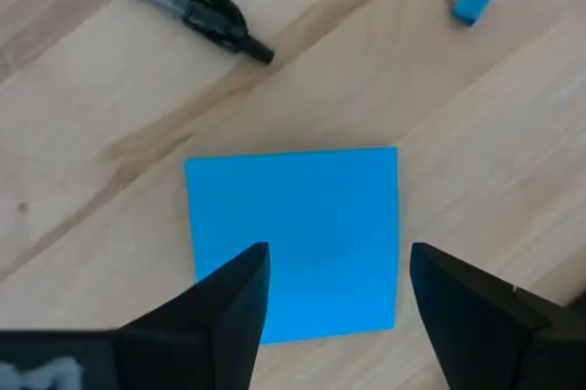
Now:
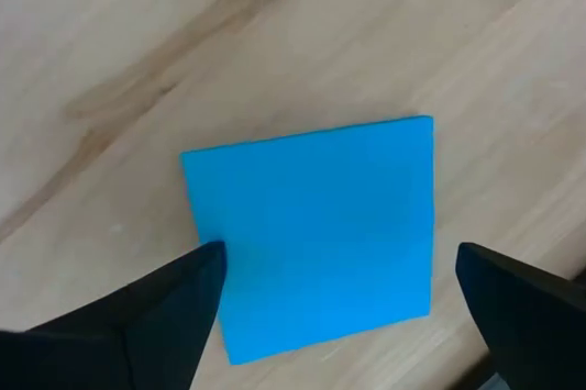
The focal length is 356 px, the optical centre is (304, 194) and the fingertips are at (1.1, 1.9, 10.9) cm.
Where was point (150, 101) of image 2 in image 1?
[169, 147]
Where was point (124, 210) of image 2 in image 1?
[142, 230]
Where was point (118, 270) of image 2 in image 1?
[133, 279]
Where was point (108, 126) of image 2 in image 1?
[135, 166]
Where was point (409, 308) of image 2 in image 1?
[375, 319]
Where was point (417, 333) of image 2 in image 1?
[388, 361]
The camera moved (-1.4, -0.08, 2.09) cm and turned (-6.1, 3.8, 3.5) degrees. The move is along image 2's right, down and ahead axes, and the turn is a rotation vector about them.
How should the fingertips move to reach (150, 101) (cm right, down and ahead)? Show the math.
Match in image 1: (169, 147)
Lens distortion: small, but the parallax is too slight for a reliable depth
Depth ~ 9.0 cm
Right of the camera = (x - centre x) * depth / focal length = (150 - 304) * 9.0 / 356 = -3.9 cm
Down from the camera = (y - centre y) * depth / focal length = (101 - 194) * 9.0 / 356 = -2.4 cm
Offset = (right, down, depth) - fingertips = (-3.9, -2.4, 9.0) - (1.1, 1.9, 10.9) = (-5.0, -4.3, -1.9) cm
Between the fingers? no
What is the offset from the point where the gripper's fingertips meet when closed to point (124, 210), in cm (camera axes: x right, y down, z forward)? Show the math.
Match in image 1: (142, 230)
Lens distortion: small
With the camera's turn undone = (142, 230) rotated by (6.1, -3.8, -3.5) degrees = (115, 203)
Parallax in x = 115 - 124 = -9 px, too small to triangulate
Depth ~ 9.7 cm
Right of the camera = (x - centre x) * depth / focal length = (124 - 304) * 9.7 / 356 = -4.9 cm
Down from the camera = (y - centre y) * depth / focal length = (210 - 194) * 9.7 / 356 = 0.4 cm
Offset = (right, down, depth) - fingertips = (-4.9, 0.4, 9.7) - (1.1, 1.9, 10.9) = (-6.0, -1.5, -1.2) cm
Between the fingers? no
